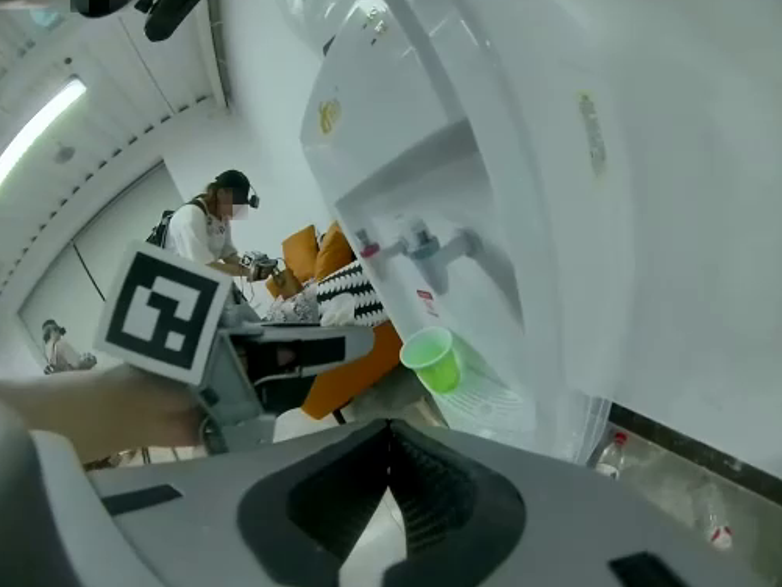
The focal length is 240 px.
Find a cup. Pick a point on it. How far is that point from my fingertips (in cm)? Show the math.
Where the fingertips would meet: at (381, 414), depth ~ 10.7 cm
Cup: at (433, 362), depth ~ 29.2 cm
Forward = object depth - fingertip depth = 29.2 - 10.7 = 18.5 cm
Right of the fingertips ~ 5.4 cm
Down from the fingertips ~ 2.2 cm
Straight-line distance = sqrt(forward**2 + right**2 + down**2) = sqrt(18.5**2 + 5.4**2 + 2.2**2) = 19.4 cm
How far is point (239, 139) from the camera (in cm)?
209.2
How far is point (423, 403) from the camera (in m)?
0.85
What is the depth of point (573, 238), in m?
0.13
